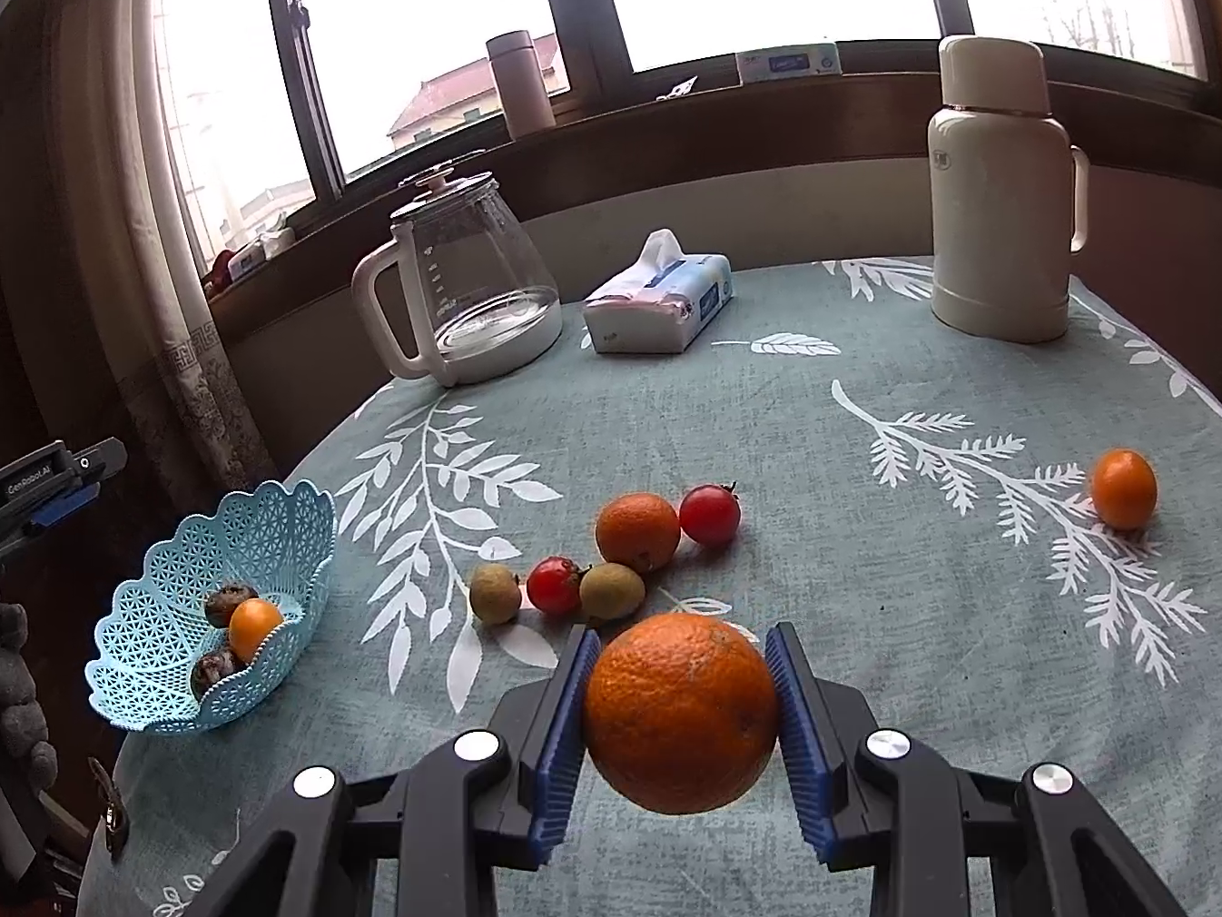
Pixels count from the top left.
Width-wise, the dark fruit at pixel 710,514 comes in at 0.03 meters.
